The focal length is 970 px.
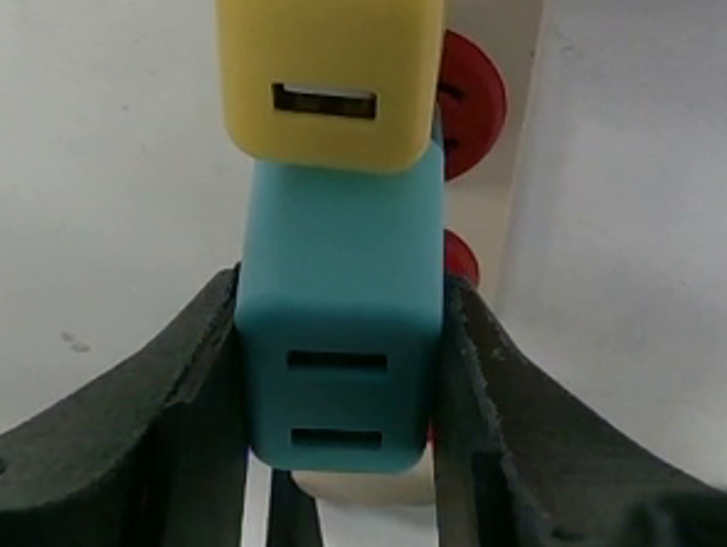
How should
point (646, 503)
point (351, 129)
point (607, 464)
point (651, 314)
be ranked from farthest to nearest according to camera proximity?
point (651, 314) > point (351, 129) > point (607, 464) > point (646, 503)

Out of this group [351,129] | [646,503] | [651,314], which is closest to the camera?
[646,503]

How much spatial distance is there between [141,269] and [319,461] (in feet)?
0.422

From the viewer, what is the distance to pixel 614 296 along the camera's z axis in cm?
24.9

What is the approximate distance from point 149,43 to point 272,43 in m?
0.102

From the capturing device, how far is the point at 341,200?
129 mm

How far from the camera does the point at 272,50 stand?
0.107 metres

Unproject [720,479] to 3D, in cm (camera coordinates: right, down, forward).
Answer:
(11.3, 6.5, 30.9)

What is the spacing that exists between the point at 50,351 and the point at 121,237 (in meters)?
0.056

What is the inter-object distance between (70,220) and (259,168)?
0.124 metres

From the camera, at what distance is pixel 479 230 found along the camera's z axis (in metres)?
0.194

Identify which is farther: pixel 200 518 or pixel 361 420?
pixel 361 420

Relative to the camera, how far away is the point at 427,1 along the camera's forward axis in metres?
0.101

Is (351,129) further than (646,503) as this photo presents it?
Yes

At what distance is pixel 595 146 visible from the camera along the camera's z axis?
8.37 inches

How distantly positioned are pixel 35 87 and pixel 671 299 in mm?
163

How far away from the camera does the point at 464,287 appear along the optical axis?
0.442 ft

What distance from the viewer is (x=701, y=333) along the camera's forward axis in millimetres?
258

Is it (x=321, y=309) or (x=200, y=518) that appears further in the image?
(x=321, y=309)

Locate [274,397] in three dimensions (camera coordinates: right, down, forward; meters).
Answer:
(-0.011, 0.016, 0.129)

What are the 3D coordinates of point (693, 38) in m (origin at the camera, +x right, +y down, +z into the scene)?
(0.067, -0.048, 0.190)

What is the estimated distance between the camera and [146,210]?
237 mm

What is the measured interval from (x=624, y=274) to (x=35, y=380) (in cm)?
17.2
